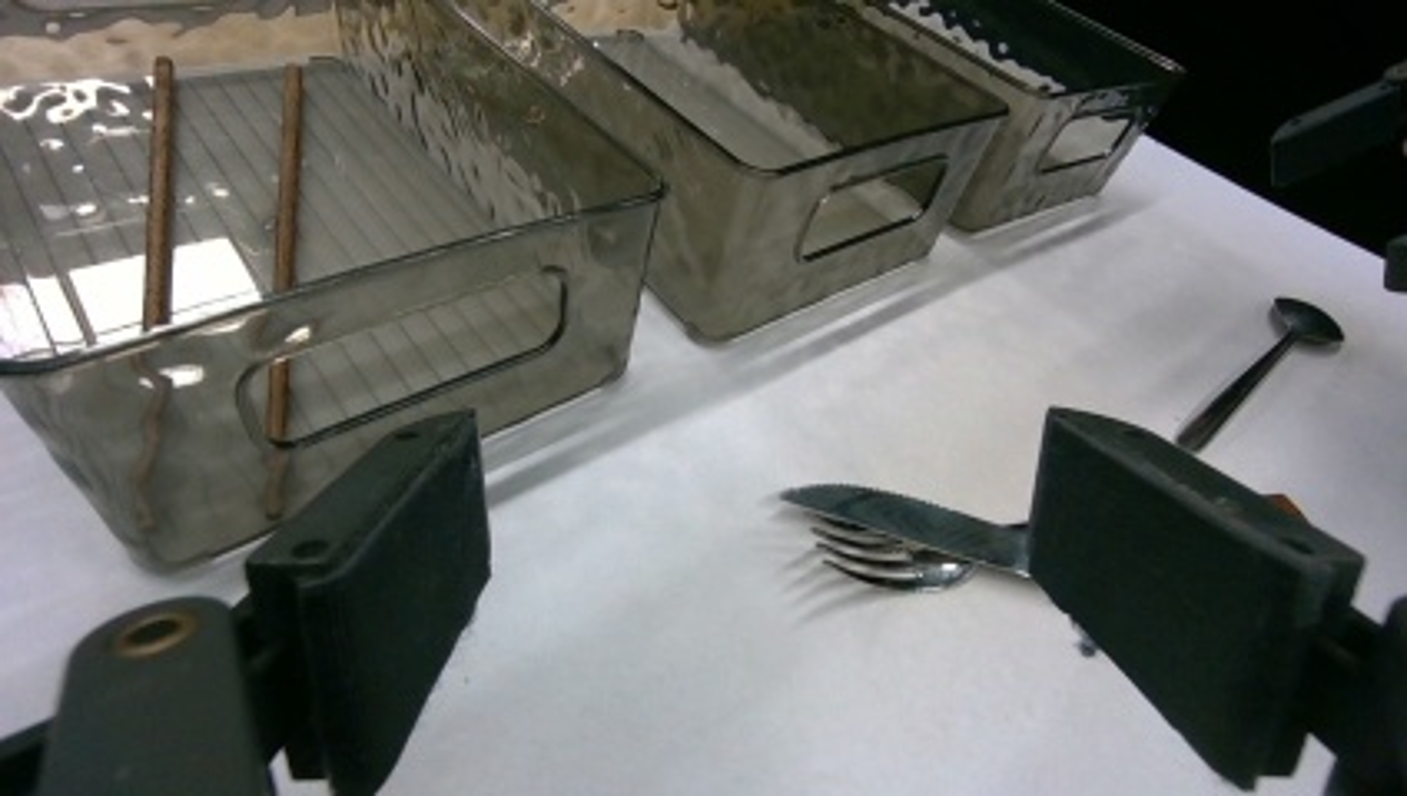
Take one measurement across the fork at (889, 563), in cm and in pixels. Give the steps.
Real size ≈ 4.5 cm
Edge pixels: (817, 540), (956, 585)
Size in pixels = √((956 − 817)² + (585 − 540)²) = 146 px
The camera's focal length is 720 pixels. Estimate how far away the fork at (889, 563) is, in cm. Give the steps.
Depth = focal length × real size / size in pixels = 720 × 4.5 / 146 = 22.2 cm
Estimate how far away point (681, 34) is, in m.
0.455
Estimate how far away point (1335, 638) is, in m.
0.064
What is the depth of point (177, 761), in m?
0.047
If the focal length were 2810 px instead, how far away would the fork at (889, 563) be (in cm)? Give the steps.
Depth = focal length × real size / size in pixels = 2810 × 4.5 / 146 = 86.6 cm
